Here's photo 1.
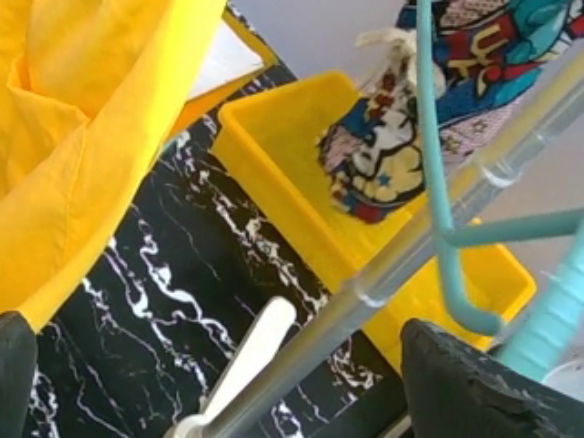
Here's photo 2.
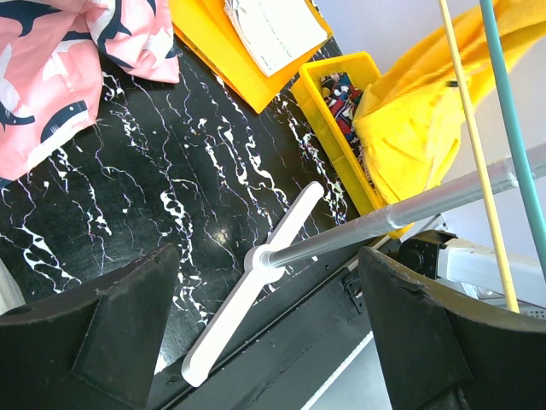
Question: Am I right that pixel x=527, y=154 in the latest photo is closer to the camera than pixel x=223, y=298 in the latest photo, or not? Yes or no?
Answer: Yes

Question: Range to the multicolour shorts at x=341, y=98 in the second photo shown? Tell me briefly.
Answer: The multicolour shorts at x=341, y=98 in the second photo shown sits about 0.618 m away.

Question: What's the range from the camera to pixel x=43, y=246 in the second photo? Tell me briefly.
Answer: I'd say 0.362 m.

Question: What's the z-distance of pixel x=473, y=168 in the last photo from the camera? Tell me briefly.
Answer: Close to 0.749 m.

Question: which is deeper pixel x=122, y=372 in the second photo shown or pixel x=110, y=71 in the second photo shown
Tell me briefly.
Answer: Pixel x=110, y=71 in the second photo shown is the farther one.

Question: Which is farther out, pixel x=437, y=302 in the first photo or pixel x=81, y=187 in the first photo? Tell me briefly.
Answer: Pixel x=437, y=302 in the first photo is deeper.

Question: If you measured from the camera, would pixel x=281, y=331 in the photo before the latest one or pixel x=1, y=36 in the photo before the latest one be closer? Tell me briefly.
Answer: The nearer one is pixel x=1, y=36 in the photo before the latest one.

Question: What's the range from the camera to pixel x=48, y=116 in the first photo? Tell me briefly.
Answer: It's about 0.274 m away.

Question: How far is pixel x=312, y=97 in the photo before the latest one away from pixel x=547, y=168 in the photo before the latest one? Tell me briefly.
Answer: About 0.296 m.

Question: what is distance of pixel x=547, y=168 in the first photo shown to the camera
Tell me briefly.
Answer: 0.879 m, roughly.

